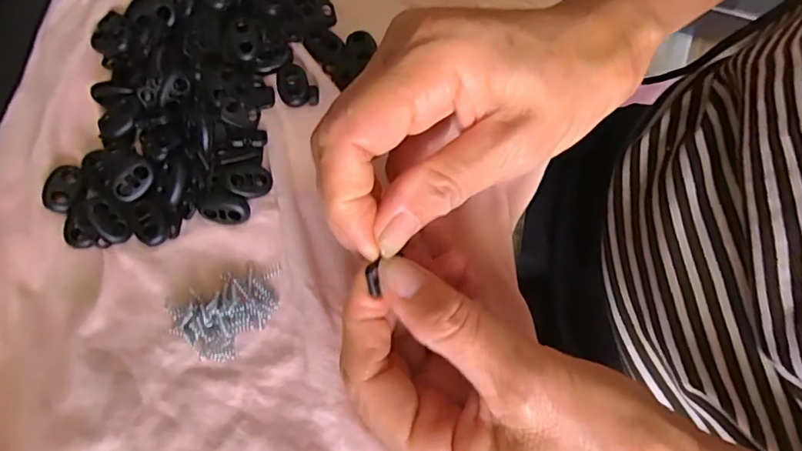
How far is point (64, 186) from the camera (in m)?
0.224
